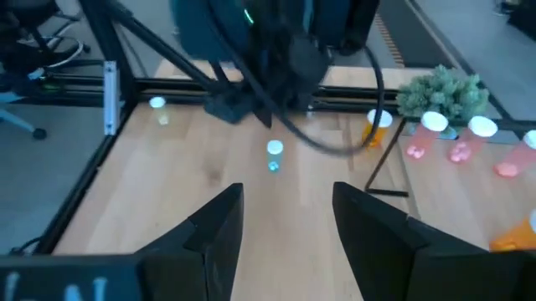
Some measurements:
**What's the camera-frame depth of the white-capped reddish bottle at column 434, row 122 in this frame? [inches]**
12 in

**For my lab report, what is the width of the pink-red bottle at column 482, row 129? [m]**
0.03 m

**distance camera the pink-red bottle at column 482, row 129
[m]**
0.31 m

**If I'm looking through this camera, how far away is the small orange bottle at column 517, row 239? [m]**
0.25 m

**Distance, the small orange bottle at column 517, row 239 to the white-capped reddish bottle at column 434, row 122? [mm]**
137 mm

